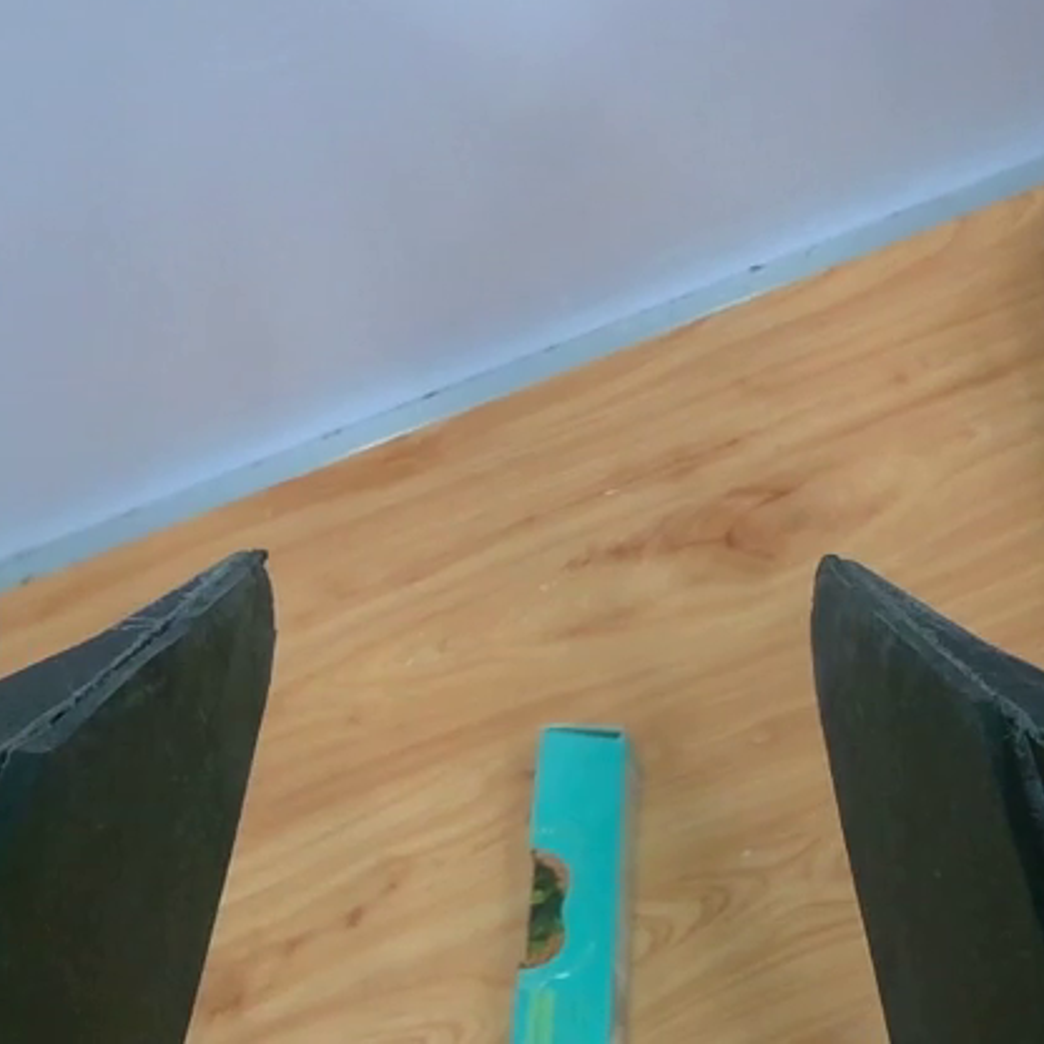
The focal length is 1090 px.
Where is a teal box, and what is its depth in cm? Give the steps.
Location: (570, 982)
Edges: (532, 882), (625, 889)
Apparent span = sqrt((625 - 532)^2 + (889 - 882)^2) = 93 px
Real span: about 4.0 cm
Depth = focal length * real span / apparent span = 1090 * 4.0 / 93 = 46.9 cm
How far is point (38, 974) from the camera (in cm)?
8.0
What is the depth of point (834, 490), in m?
0.598
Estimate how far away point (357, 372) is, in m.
0.671
